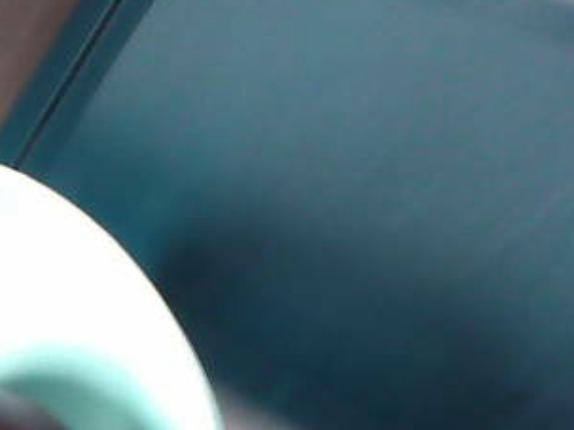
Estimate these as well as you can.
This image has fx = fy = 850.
### What's the camera depth reading for the dark tray @ [448, 243] in cm? Just the number.
25.8

### Find the depth of pixel [540, 228]. Give it in cm. Just the number.
25.5

### which one closer to camera, pixel [52, 296] or pixel [167, 69]?
pixel [52, 296]

### How much distance separates the camera from pixel [216, 249] in cm? Just the number.
26.8

